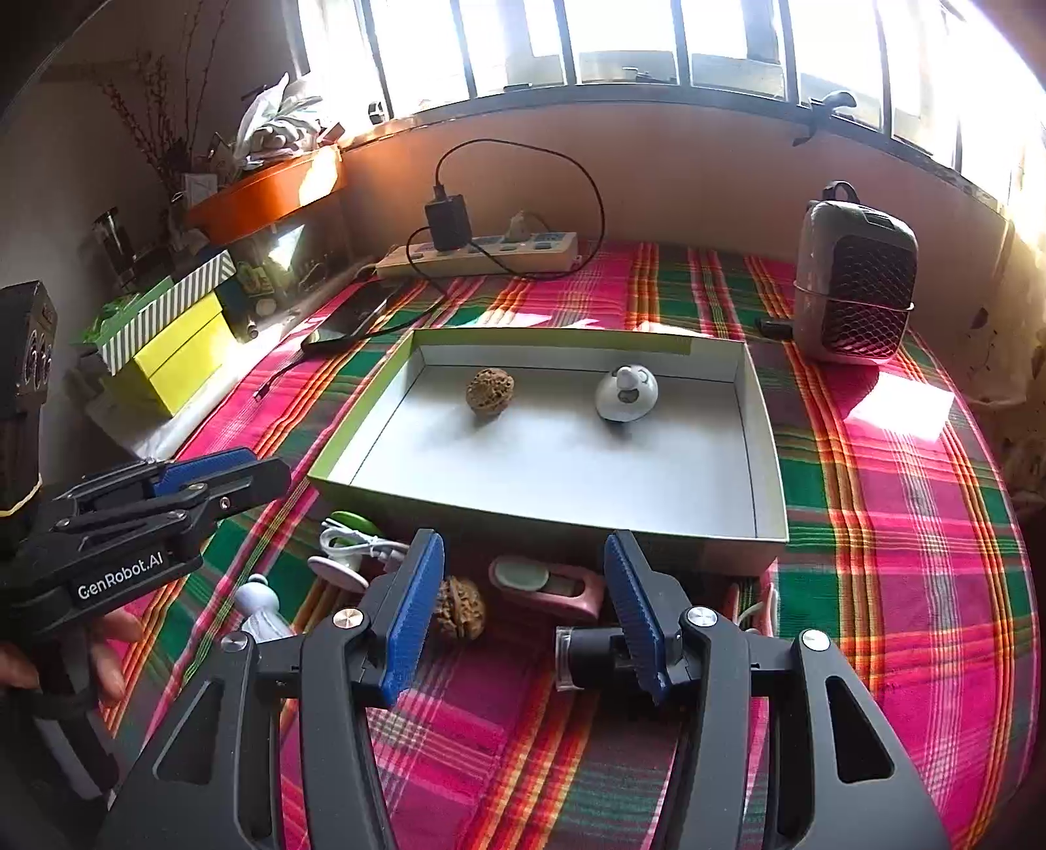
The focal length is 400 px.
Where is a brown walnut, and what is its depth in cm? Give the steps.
Location: (489, 391)
Opposite edges: (472, 409), (508, 373)
Size in pixels = √((508 − 472)² + (409 − 373)²) = 51 px
Actual size ≈ 3.2 cm
Depth = focal length × actual size / size in pixels = 400 × 3.2 / 51 = 25.1 cm
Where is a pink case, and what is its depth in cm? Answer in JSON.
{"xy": [550, 584], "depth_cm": 16.1}
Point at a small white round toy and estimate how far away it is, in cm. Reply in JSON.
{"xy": [626, 393], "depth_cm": 23.4}
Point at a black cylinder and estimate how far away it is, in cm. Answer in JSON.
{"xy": [589, 658], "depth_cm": 13.4}
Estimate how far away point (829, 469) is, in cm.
19.2
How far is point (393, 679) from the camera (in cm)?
6.6
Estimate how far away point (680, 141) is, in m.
0.359
